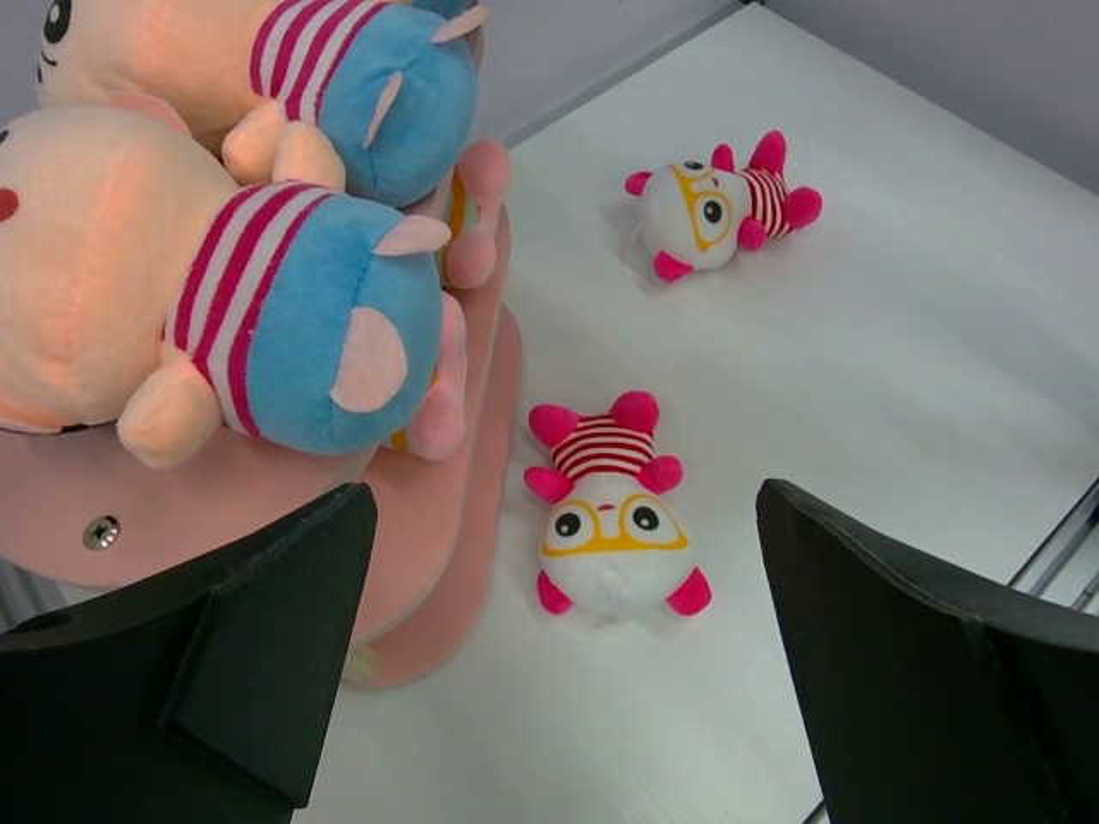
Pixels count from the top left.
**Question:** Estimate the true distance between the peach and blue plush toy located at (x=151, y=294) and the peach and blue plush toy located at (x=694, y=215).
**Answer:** About 56.1 centimetres apart.

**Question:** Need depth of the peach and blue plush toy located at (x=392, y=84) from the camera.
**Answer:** It's 25.2 centimetres away.

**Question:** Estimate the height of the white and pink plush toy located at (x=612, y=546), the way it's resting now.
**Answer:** Its top is 8.3 centimetres up.

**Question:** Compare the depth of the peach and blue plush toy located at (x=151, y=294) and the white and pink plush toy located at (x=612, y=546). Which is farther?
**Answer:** Probably the white and pink plush toy.

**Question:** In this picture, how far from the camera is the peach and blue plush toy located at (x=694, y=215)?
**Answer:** The peach and blue plush toy located at (x=694, y=215) sits about 66.8 centimetres away.

